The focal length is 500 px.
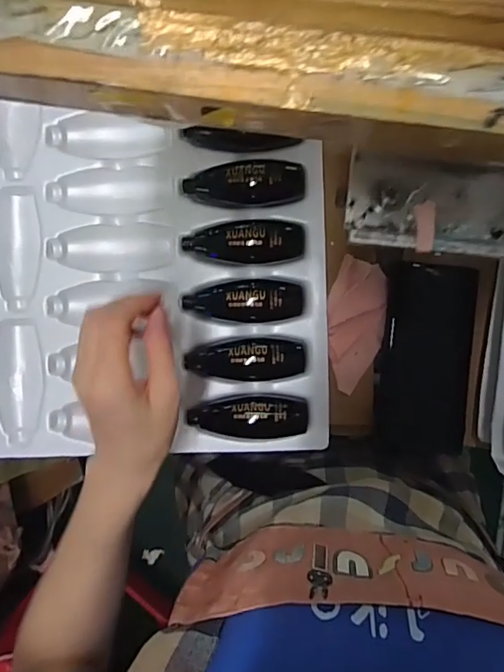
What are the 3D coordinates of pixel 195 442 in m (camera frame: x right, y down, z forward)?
(-0.051, 0.095, 0.445)

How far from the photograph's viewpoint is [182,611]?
285 millimetres

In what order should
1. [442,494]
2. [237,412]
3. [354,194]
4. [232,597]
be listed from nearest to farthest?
1. [354,194]
2. [232,597]
3. [237,412]
4. [442,494]

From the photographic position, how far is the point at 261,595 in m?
0.272

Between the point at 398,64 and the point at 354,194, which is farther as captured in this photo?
the point at 354,194

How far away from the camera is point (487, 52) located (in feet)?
0.469

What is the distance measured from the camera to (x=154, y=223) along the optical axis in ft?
1.429

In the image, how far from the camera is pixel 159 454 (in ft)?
1.094

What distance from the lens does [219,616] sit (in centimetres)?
26.9

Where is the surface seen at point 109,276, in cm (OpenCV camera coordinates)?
(-12.4, -5.2, 43.7)

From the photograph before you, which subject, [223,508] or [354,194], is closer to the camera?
[354,194]

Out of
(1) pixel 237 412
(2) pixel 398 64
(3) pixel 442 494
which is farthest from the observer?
(3) pixel 442 494

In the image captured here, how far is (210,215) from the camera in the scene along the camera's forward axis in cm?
43.6

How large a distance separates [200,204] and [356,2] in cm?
28.1

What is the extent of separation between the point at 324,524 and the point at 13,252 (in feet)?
1.139

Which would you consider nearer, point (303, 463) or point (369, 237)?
point (369, 237)

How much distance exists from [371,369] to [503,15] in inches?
12.48

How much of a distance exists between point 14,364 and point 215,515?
25.6 centimetres

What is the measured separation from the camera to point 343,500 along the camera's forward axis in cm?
36.4

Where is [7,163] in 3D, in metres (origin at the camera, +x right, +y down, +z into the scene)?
(-0.218, -0.153, 0.445)

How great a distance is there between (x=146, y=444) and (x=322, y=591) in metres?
0.137

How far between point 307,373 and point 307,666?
229 millimetres

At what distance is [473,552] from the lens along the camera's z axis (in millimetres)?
339
